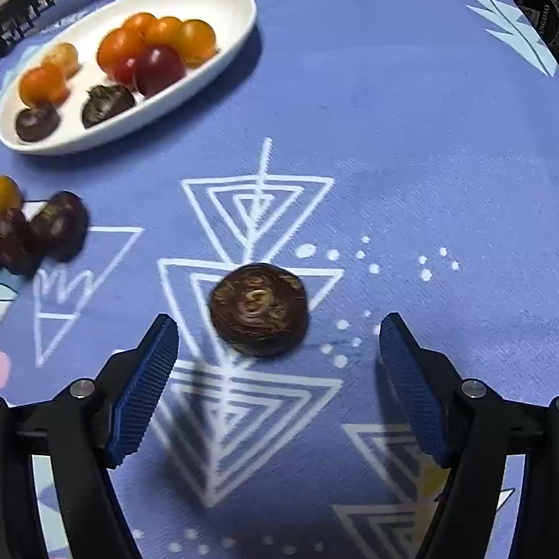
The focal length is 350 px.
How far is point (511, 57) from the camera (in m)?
0.216
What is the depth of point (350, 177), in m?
0.185
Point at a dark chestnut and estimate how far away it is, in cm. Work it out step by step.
Pixel: (257, 307)
Edge pixels: (210, 318), (306, 301)
Span in the image = √((306 − 210)² + (318 − 301)²) = 97 px
Real span ≈ 4.0 cm
Distance from the camera = focal length × real span / span in the image = 350 × 4.0 / 97 = 14.4 cm
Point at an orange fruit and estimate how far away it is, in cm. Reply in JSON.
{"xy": [163, 33], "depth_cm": 24.5}
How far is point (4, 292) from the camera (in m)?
0.177
